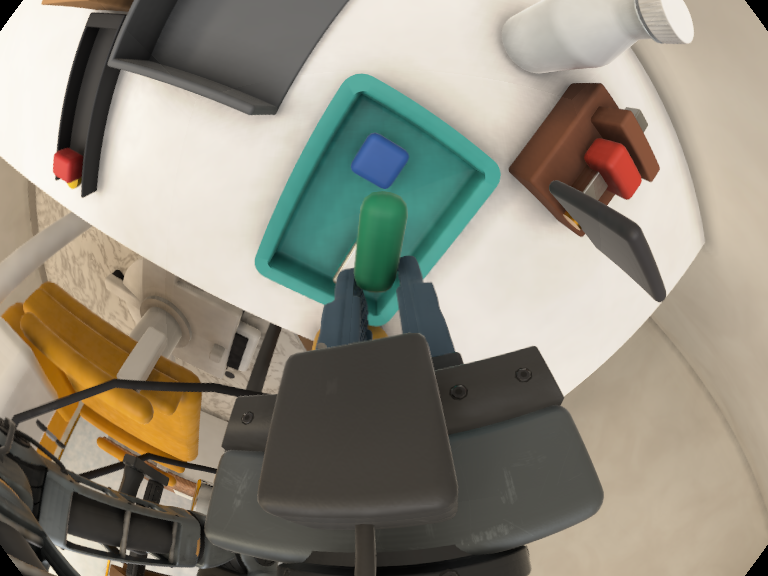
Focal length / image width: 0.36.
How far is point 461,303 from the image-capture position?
313 mm

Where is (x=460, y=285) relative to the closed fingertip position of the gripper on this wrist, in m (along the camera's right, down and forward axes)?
(0.086, 0.000, 0.141)

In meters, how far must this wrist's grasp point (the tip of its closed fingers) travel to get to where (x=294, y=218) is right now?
0.13

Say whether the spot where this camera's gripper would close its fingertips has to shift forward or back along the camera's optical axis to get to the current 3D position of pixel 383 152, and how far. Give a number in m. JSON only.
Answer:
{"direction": "forward", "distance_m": 0.025}

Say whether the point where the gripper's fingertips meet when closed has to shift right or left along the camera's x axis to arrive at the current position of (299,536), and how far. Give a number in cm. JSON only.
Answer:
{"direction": "left", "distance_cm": 1.6}

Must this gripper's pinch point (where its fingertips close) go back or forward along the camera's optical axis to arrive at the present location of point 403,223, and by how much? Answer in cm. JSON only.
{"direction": "back", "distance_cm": 3.6}

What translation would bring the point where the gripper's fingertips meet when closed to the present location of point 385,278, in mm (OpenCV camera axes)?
(2, -2, -24)

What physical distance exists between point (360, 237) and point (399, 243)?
0.02m

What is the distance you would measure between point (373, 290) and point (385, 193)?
0.05 meters

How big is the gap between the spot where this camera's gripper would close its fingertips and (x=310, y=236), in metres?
0.13

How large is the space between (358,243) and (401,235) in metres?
0.02

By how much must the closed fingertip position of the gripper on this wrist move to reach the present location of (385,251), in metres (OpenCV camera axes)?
(0.002, -0.014, -0.033)

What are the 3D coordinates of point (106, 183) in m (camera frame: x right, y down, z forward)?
(-0.328, -0.123, 0.194)

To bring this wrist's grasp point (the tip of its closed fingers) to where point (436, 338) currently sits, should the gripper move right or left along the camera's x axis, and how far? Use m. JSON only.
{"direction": "right", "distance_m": 0.020}

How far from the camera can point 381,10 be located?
0.472 feet

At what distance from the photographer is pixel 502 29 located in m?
0.15

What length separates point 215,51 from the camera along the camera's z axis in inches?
5.71

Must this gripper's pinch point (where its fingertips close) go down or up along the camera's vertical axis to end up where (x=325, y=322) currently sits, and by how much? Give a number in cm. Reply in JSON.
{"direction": "down", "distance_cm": 1.8}

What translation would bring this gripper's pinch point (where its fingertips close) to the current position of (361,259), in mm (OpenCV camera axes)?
(-9, -11, -28)

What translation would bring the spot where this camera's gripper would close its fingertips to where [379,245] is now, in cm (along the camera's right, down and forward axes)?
(0.0, -1.6, -3.4)
